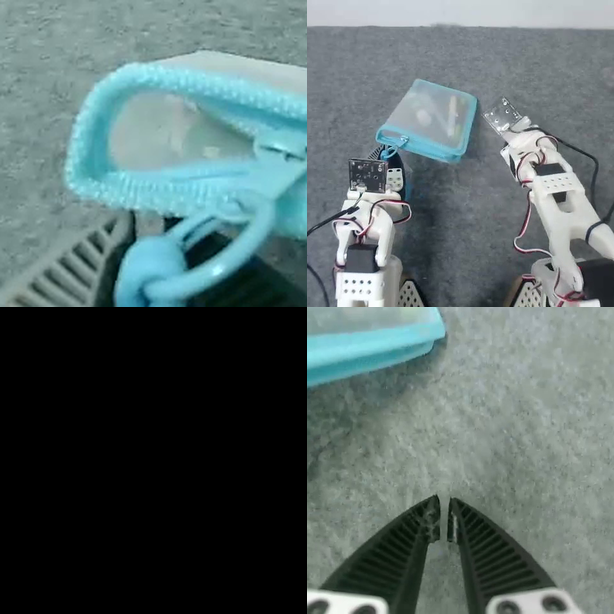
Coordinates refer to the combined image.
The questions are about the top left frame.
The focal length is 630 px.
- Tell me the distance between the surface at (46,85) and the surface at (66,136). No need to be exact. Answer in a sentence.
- I get 5 cm.
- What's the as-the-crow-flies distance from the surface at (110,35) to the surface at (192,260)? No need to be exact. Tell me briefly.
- Close to 28 cm.
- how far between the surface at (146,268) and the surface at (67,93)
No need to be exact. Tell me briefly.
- Straight line: 24 cm.
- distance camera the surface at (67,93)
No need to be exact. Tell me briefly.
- Depth: 34 cm.
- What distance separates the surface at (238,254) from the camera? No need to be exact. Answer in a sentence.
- I'd estimate 10 cm.
